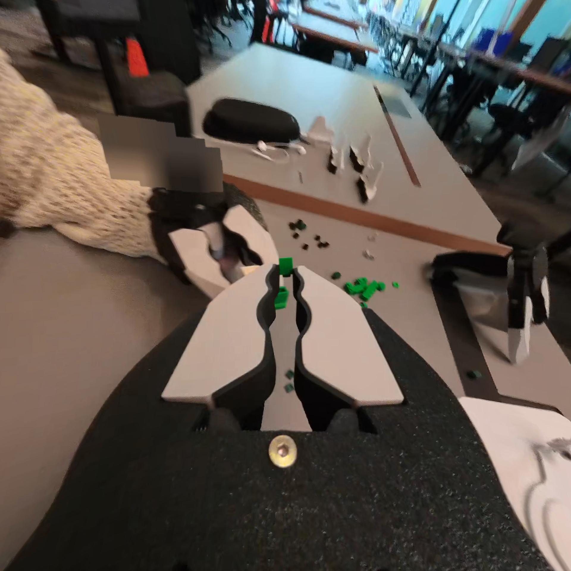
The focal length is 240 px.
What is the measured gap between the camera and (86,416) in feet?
0.658

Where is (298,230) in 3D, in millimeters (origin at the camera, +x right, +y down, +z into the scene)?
(21, -93, 404)

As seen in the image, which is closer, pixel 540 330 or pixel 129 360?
pixel 129 360

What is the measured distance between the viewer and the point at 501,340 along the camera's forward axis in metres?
0.343

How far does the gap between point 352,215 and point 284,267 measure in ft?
1.125

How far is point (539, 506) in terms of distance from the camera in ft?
0.714

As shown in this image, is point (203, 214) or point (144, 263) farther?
point (144, 263)

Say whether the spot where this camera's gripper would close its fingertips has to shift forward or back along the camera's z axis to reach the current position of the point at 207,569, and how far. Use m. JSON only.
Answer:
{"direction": "back", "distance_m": 0.107}

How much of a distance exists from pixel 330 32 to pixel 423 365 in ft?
9.203

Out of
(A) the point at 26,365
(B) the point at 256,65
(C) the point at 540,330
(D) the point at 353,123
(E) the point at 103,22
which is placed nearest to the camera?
(A) the point at 26,365

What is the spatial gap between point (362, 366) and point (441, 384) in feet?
0.070

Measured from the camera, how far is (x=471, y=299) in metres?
0.382

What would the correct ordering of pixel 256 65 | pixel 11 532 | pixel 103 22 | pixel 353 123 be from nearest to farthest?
pixel 11 532 → pixel 103 22 → pixel 353 123 → pixel 256 65

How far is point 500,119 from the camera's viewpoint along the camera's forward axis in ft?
8.460

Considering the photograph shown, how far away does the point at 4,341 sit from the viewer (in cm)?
22.2

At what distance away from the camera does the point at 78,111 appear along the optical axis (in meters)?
1.797

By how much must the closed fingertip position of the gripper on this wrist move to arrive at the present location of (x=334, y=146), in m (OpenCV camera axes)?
(0.117, -0.323, 0.432)

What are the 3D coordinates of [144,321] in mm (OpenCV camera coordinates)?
(-152, 39, 259)

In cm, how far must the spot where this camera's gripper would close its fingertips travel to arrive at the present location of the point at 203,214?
12.5

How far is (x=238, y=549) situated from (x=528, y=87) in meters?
4.180

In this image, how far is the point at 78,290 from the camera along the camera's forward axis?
26.5 cm

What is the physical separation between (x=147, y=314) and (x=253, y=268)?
152 millimetres

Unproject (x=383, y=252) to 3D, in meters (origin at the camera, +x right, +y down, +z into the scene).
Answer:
(0.169, -0.057, 0.413)

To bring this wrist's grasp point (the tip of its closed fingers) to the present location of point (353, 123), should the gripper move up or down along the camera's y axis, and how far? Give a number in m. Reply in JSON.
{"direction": "up", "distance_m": 0.468}

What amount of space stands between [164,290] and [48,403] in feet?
0.451

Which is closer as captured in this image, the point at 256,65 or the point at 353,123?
the point at 353,123

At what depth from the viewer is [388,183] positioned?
1.682ft
